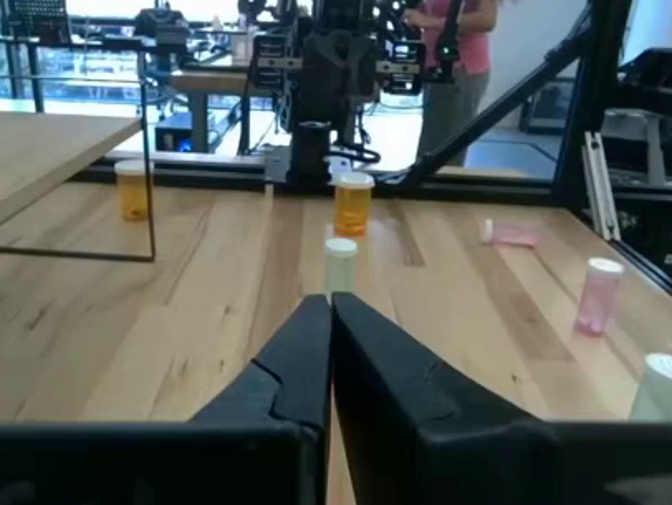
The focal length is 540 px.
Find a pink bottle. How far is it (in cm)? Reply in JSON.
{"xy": [598, 307], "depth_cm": 44.4}
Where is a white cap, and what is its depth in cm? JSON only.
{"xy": [356, 179], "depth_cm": 62.0}
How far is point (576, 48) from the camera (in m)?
0.671
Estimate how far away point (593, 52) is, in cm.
66.9
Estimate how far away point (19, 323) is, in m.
0.436
